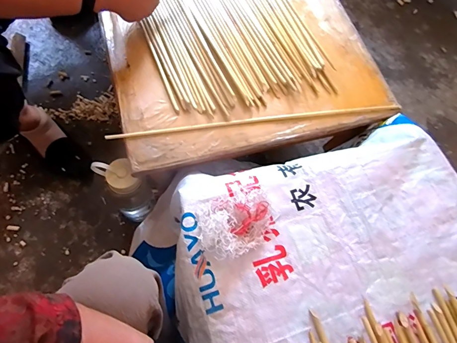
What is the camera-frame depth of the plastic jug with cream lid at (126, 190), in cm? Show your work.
Edge pixels: (96, 161), (138, 222)
Actual span across the view ≈ 15.8 cm
Span in the image = √((138 − 96)² + (222 − 161)²) = 74 px
Focal length ≈ 330 px
Distance = focal length × actual span ÷ span in the image = 330 × 15.8 ÷ 74 = 70.5 cm
